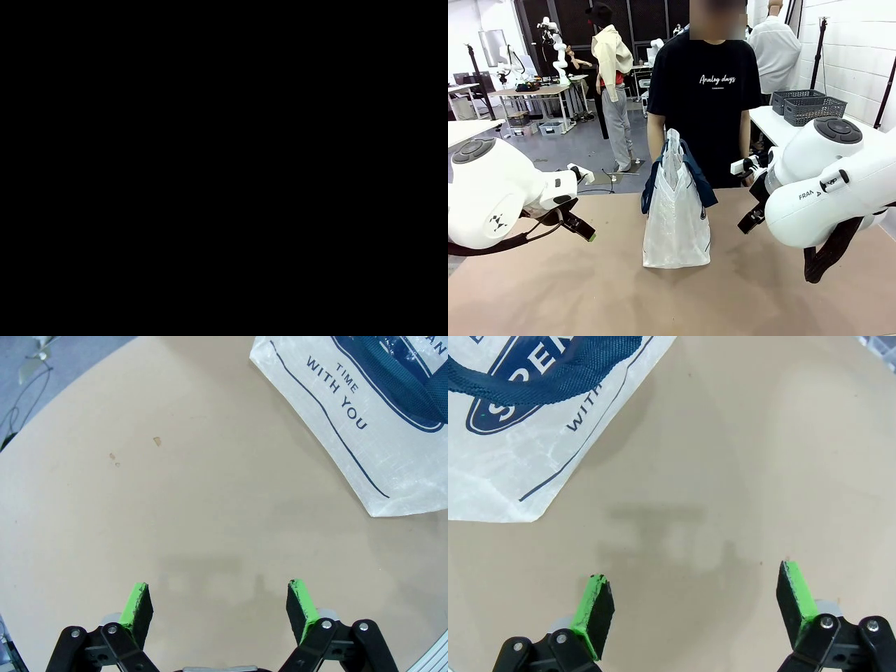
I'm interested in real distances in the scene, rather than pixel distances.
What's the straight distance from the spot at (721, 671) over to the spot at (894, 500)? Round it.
29 centimeters.

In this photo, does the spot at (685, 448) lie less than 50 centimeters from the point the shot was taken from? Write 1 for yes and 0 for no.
1

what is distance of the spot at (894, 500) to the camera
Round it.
30 centimeters.

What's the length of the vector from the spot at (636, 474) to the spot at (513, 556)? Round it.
16 centimeters.

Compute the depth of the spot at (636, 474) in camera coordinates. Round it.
30 centimeters.

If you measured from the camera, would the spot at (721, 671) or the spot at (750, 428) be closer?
The spot at (721, 671).

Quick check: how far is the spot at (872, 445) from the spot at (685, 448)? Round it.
24 centimeters.

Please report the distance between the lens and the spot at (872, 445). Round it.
31 centimeters.

